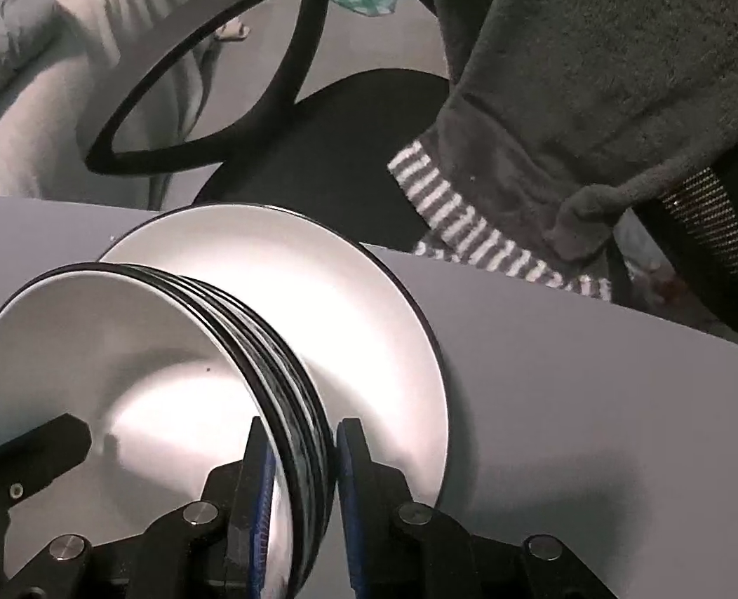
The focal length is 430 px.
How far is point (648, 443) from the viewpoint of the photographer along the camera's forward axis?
16.8 cm

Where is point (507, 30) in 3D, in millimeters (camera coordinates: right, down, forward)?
(114, -204, 275)

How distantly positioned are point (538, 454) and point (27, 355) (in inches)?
7.79

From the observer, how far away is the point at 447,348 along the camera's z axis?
18.1 cm

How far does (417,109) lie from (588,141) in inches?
7.11

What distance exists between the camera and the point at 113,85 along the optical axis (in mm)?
285

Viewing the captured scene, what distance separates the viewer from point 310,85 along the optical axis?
91.5 centimetres

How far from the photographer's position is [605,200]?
1.038ft

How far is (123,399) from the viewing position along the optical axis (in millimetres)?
130

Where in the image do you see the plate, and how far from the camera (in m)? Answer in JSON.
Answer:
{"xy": [373, 333], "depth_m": 0.156}

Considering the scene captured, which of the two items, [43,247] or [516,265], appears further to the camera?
[516,265]

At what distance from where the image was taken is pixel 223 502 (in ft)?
0.262

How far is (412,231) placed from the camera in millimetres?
403

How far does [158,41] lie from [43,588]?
376 mm

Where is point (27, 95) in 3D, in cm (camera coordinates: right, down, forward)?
(-56.0, -36.8, 50.7)

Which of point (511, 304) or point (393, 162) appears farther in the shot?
point (393, 162)

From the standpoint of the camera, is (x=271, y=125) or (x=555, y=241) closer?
(x=555, y=241)

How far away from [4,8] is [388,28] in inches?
33.18
